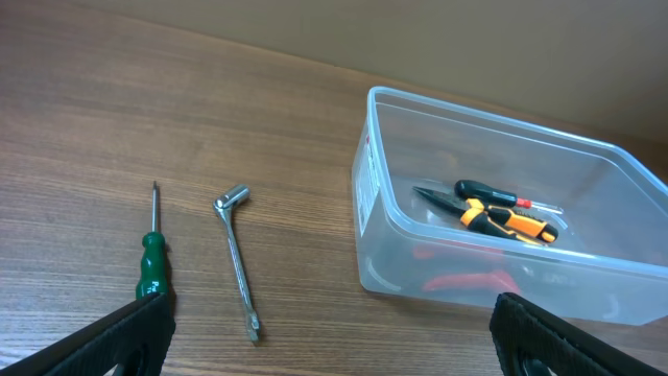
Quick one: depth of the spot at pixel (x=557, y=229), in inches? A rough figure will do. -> 16in or so.
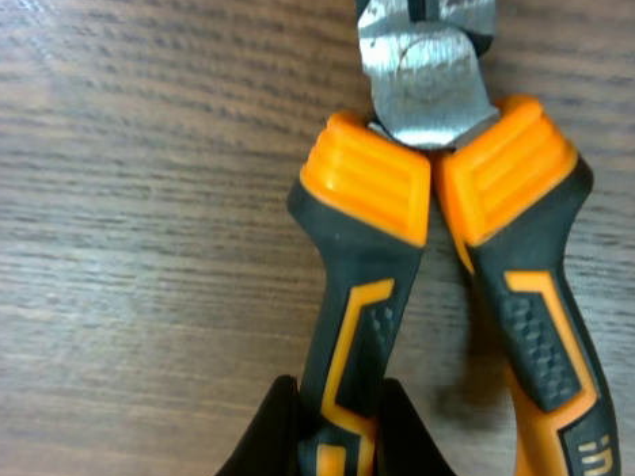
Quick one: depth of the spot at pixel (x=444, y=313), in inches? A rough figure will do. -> 4in or so.
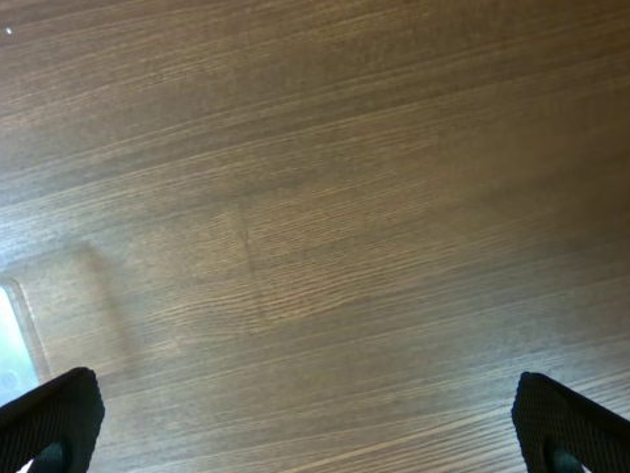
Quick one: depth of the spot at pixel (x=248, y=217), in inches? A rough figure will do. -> 13in or so.
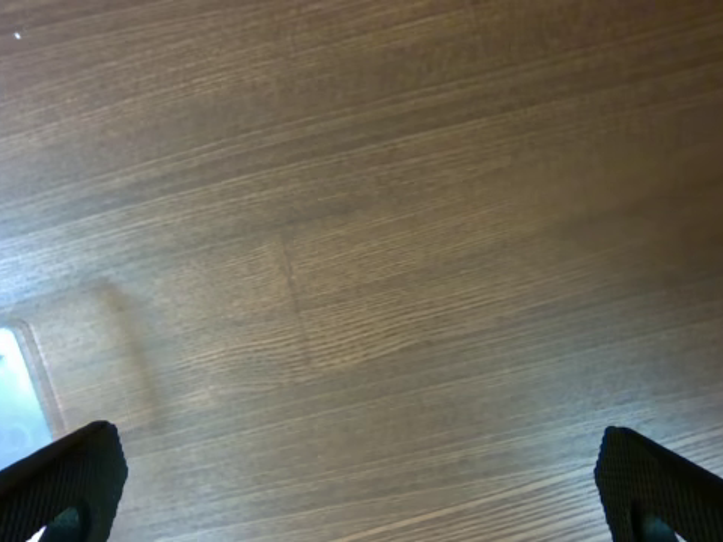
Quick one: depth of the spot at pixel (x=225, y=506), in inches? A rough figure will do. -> 14in or so.
